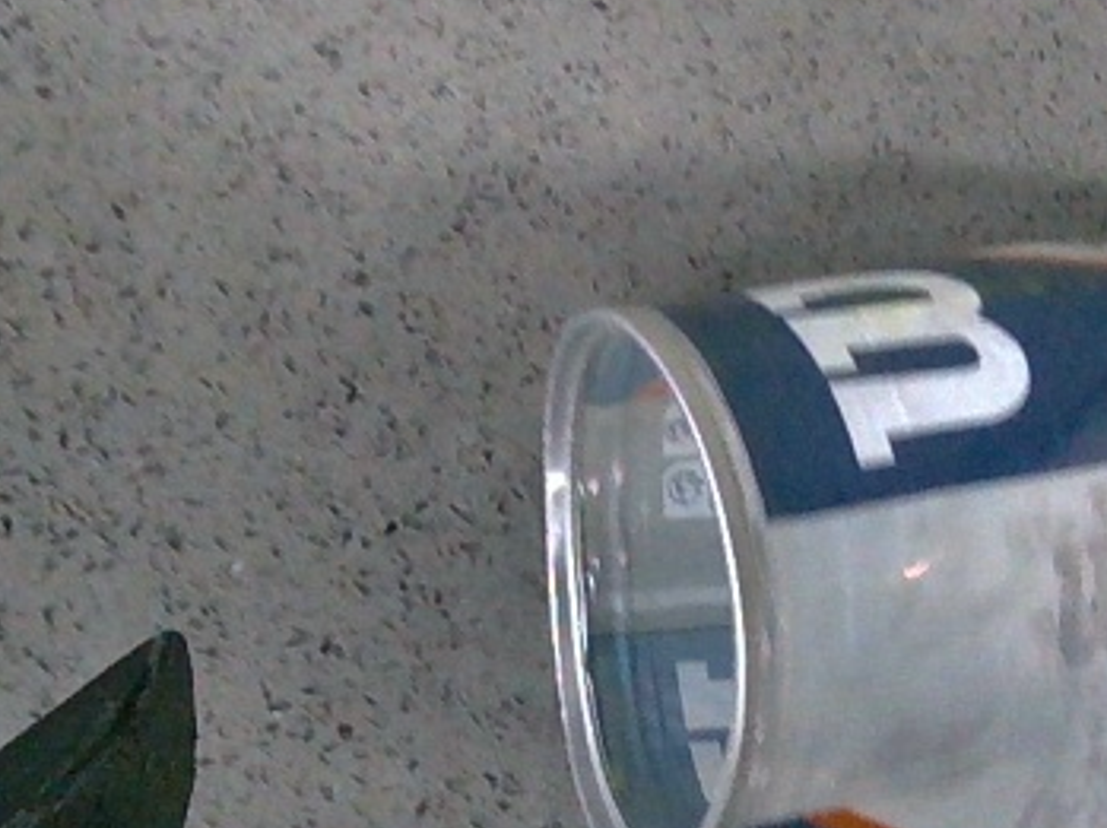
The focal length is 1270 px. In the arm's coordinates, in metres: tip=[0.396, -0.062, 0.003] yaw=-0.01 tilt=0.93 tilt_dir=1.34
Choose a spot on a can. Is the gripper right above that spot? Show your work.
Can: at (921, 550)
Going straight down, the gripper lands at: (444, 792)
Error right in the image ≈ 0.035 m
Error up in the image ≈ 0.021 m
Image right, in the arm's axes = (cos(yaw), sin(yaw)) = (cos(-0.01), sin(-0.01)) = (1.000, -0.010)
Image up, in the arm's axes = (-sin(yaw), cos(yaw)) = (0.010, 1.000)
Move = error right * image right + error up * image up = 0.035 * (1.000, -0.010) + 0.021 * (0.010, 1.000) = (0.035, 0.021) m
Goal = tip + move = (0.396, -0.062) + (0.035, 0.021) = (0.431, -0.041) m
Length of the move = sqrt(0.035^2 + 0.021^2) = 0.041 m
Lined up (within 0.02 m)? 0.041 >= 0.02, so no
